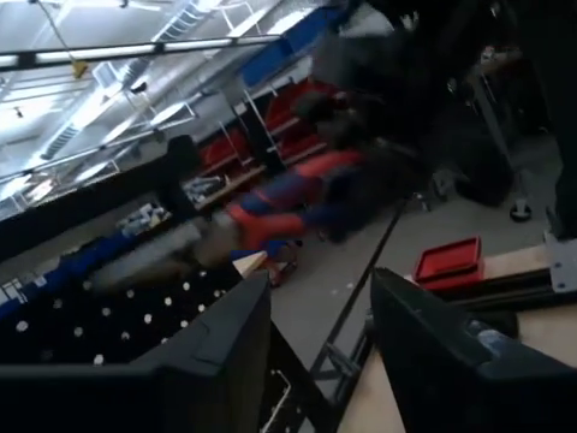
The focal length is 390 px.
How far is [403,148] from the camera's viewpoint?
265mm

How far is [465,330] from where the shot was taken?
2.71 inches

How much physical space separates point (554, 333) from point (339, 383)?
0.296 meters

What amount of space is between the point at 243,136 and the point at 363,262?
2150mm

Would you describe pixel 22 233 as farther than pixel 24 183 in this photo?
No

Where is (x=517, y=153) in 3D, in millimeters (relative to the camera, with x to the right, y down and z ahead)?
(1559, -429, 2622)

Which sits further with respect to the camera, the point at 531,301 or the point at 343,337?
the point at 343,337

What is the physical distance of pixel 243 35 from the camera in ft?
13.531

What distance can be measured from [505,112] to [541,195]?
25.88 inches

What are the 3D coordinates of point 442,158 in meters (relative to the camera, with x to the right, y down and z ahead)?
(0.094, -0.035, 0.235)

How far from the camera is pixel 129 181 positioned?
33.6 centimetres

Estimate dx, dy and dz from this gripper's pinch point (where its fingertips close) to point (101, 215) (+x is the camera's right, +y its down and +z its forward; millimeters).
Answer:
(-159, -21, 198)

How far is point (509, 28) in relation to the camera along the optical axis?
0.283 meters

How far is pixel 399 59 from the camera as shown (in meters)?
0.236

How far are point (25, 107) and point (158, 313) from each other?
4704mm

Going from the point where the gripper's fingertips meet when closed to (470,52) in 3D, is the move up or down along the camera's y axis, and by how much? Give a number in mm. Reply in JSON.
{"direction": "up", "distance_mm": 133}

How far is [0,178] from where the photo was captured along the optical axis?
14.865 ft

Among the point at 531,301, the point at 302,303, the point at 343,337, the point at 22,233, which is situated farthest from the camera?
the point at 302,303

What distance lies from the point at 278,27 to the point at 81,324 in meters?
4.275

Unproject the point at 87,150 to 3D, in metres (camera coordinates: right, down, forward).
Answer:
(-2.426, -0.788, 4.679)

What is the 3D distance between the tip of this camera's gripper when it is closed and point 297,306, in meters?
2.875

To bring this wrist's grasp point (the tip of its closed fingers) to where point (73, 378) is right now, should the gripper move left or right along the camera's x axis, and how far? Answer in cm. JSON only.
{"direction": "left", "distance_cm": 3.0}

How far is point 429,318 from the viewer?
76 millimetres

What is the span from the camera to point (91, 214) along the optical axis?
299mm

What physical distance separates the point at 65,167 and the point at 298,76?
3100 millimetres

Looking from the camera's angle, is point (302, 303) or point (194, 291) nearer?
point (194, 291)

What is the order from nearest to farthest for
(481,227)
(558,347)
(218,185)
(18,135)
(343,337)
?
(558,347) < (343,337) < (481,227) < (218,185) < (18,135)
